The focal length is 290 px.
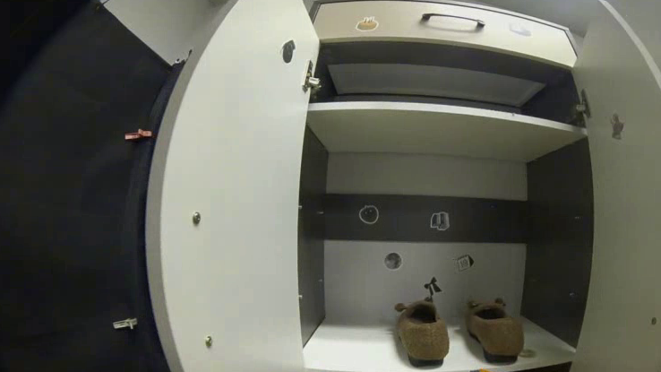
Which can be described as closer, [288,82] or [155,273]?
[155,273]

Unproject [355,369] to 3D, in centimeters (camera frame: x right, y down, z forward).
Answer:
(2.2, 30.3, 34.0)

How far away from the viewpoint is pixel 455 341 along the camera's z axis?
16.30 inches

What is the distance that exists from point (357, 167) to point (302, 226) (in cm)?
25.7

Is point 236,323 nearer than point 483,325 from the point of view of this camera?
Yes

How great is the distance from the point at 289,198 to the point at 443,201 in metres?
0.406

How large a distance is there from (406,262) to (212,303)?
0.516m

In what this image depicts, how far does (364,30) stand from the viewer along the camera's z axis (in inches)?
17.55

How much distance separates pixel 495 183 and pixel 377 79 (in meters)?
0.402

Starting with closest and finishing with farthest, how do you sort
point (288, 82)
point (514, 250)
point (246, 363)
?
point (246, 363) < point (288, 82) < point (514, 250)

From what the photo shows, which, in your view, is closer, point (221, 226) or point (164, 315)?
point (164, 315)

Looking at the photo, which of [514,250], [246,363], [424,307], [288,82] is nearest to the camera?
[246,363]

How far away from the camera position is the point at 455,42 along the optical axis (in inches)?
16.39

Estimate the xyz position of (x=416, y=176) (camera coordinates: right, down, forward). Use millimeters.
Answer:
(198, -30, 654)

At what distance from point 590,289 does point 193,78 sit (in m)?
0.572

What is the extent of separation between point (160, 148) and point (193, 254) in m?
0.081

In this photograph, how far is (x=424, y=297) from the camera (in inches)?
23.29

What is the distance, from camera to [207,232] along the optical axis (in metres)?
0.194

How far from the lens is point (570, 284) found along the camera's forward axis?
1.153 ft

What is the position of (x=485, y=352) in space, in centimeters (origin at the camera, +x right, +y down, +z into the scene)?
(23.5, 29.3, 32.7)

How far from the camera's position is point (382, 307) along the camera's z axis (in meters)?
0.603

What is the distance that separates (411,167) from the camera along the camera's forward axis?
660mm

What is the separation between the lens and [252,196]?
27.1cm
